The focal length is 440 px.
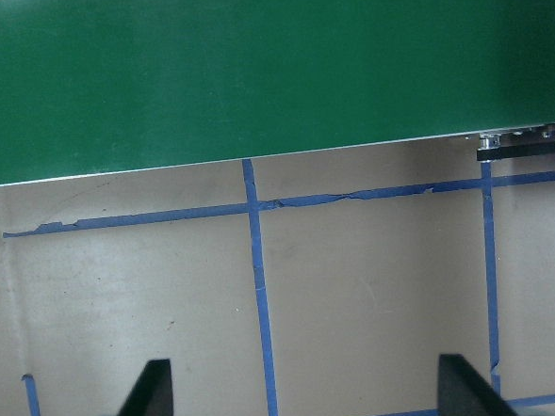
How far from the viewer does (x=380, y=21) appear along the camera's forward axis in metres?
0.355

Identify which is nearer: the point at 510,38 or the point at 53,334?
the point at 510,38

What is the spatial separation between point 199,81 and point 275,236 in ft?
0.555

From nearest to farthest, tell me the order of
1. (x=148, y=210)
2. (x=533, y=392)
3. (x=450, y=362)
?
1. (x=450, y=362)
2. (x=148, y=210)
3. (x=533, y=392)

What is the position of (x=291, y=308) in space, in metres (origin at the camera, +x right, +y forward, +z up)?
(0.014, 0.450, -0.103)

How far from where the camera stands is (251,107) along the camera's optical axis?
0.358 meters

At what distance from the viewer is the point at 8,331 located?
0.438 meters

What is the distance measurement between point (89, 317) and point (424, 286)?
0.344 m

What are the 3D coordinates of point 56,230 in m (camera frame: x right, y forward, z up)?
(-0.219, 0.430, -0.022)

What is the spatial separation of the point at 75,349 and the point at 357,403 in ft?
0.978

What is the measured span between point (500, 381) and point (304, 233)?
265mm

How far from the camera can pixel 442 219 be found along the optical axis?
447 mm

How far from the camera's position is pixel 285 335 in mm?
453

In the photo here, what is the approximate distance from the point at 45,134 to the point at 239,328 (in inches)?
10.10

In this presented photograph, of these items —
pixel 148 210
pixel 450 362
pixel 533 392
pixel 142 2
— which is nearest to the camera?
pixel 450 362

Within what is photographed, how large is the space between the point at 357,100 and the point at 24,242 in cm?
34.6

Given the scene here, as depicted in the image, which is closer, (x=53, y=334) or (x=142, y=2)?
(x=142, y=2)

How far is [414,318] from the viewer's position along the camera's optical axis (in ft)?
1.500

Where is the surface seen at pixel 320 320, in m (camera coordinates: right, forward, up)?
(0.045, 0.453, -0.116)

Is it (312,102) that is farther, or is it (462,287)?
(462,287)

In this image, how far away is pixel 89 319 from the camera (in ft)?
1.448

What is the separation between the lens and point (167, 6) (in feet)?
1.144

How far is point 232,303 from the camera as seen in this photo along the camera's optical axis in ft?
1.466
